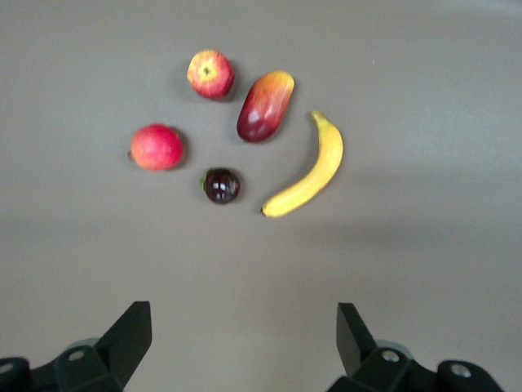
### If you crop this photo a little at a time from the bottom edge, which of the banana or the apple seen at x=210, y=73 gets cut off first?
the banana

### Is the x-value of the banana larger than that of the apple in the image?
yes

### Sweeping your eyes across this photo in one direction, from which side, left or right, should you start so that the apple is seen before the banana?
left

